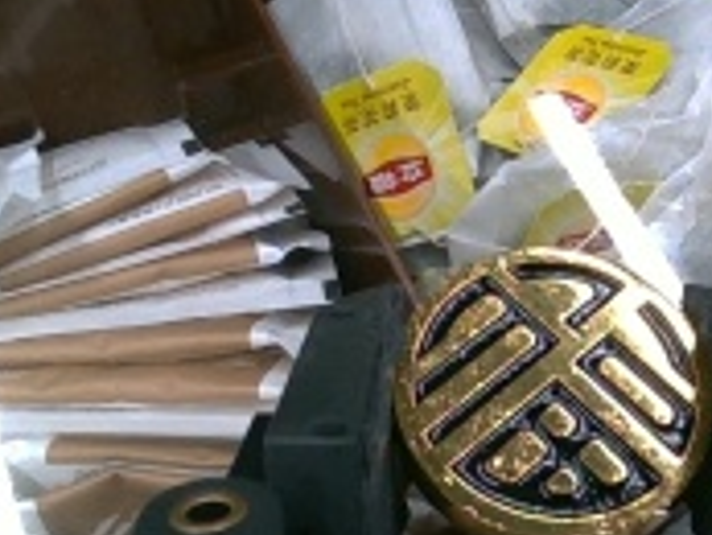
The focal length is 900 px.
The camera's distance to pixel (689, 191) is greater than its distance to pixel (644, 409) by 2.2 inches.
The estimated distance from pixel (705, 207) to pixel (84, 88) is 5.0 inches.
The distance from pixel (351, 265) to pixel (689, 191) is 2.3 inches.
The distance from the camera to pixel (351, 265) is 6.3 inches.
